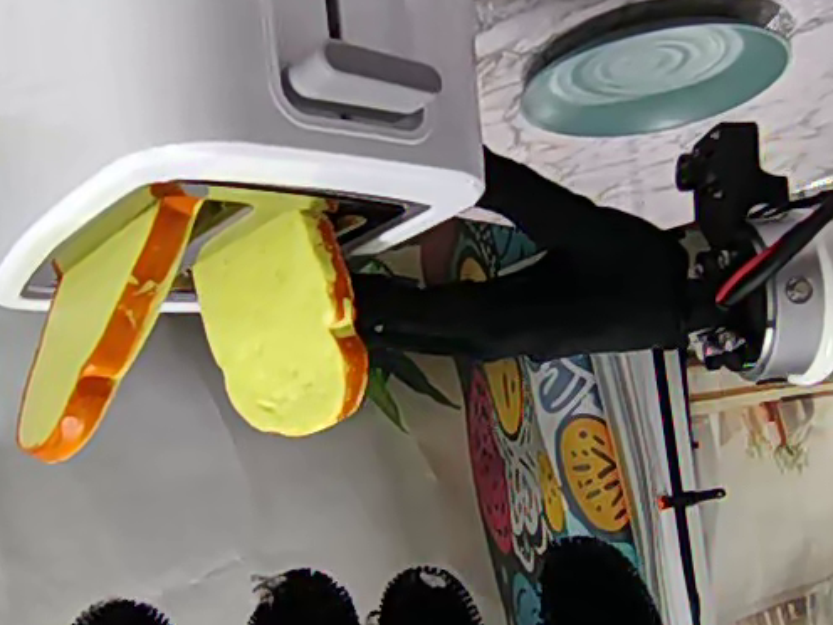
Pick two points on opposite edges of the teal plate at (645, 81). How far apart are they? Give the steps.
True size ≈ 17.9 cm
Edges: (523, 108), (787, 50)
Size in the image = √((787 - 523)² + (108 - 50)²) = 270 px
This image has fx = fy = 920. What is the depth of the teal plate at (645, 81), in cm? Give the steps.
Depth = focal length · true size / size in the image = 920 · 17.9 / 270 = 61.0 cm
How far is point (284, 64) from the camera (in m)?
0.26
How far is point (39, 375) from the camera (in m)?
0.34
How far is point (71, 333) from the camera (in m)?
0.32
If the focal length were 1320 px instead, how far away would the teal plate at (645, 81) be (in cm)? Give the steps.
Depth = focal length · true size / size in the image = 1320 · 17.9 / 270 = 87.5 cm
